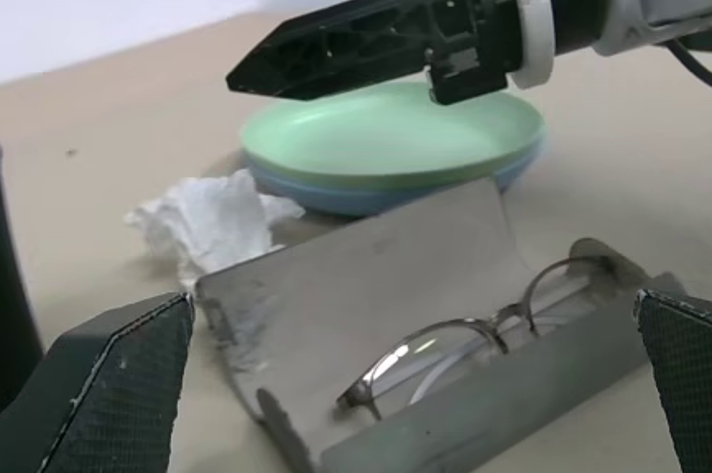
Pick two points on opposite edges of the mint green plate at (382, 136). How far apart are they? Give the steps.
Physical size ≈ 18.1 cm
Edges: (244, 146), (542, 125)
Size in the image = √((542 − 244)² + (146 − 125)²) = 299 px
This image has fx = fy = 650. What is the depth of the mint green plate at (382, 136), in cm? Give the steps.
Distance from the camera = focal length × physical size / size in the image = 650 × 18.1 / 299 = 39.3 cm
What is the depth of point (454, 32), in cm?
24.3
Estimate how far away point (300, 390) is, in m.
0.234
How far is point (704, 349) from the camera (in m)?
0.083
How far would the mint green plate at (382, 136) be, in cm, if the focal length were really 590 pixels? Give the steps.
Distance from the camera = focal length × physical size / size in the image = 590 × 18.1 / 299 = 35.7 cm
